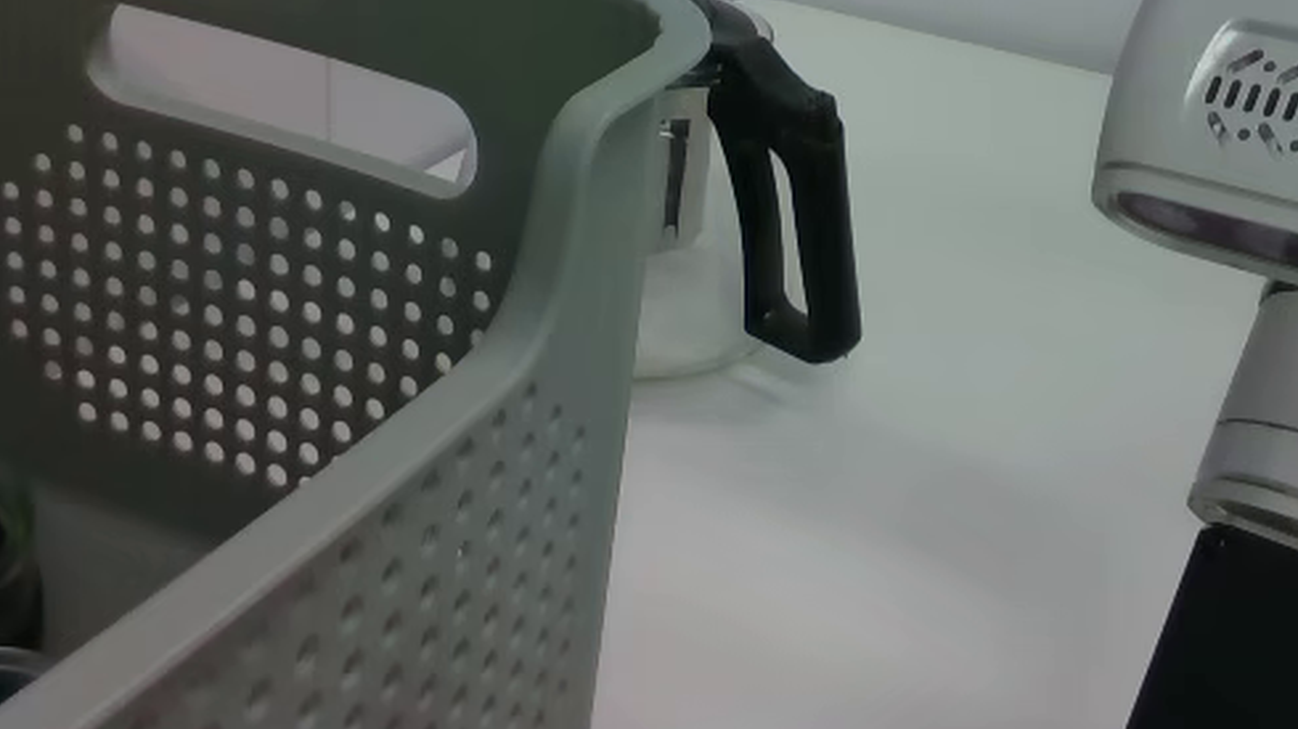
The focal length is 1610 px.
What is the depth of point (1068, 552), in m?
0.494
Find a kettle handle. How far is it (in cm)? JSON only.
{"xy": [772, 115], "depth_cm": 51.3}
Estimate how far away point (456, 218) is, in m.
0.374
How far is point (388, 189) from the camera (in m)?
0.381
